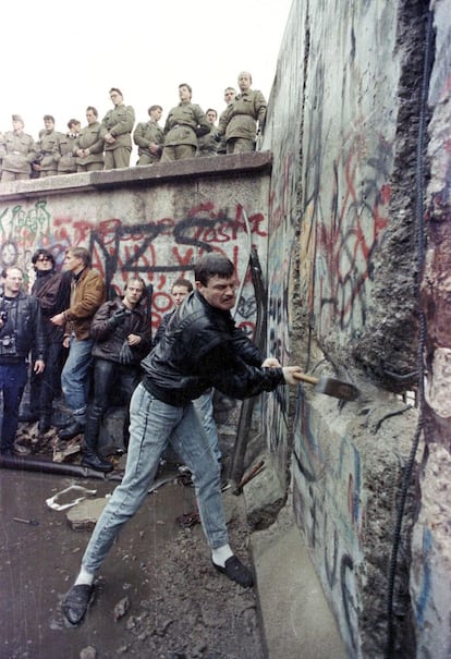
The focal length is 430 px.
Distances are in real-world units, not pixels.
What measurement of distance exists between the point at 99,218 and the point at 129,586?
4246 mm

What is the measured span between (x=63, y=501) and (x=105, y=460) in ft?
2.33

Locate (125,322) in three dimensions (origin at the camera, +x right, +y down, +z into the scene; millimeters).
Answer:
(-1050, -69, 4535)

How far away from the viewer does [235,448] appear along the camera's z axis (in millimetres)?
4047

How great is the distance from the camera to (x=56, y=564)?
2.88m

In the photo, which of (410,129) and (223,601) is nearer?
(410,129)

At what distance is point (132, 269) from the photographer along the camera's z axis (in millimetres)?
5273

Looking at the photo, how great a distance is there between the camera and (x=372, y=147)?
1.53 m

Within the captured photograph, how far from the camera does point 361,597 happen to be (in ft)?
4.65

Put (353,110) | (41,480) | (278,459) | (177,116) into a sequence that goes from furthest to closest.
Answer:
(177,116)
(41,480)
(278,459)
(353,110)

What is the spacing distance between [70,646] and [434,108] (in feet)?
9.18

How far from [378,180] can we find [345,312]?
552 mm

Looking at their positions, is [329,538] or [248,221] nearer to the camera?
[329,538]

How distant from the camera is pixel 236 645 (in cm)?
219

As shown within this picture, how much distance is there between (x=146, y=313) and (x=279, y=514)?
2.67 metres

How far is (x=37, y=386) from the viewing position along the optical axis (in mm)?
5195

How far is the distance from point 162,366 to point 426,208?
1.54 meters

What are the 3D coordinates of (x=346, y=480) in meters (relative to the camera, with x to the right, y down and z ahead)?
(0.46, 0.58, 1.64)

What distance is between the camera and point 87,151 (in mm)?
8359

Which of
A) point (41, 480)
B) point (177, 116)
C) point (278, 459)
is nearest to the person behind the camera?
point (278, 459)

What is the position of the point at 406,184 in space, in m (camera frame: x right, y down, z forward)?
(0.55, -0.44, 1.30)

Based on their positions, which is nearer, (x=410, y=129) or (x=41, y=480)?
(x=410, y=129)

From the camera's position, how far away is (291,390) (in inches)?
109
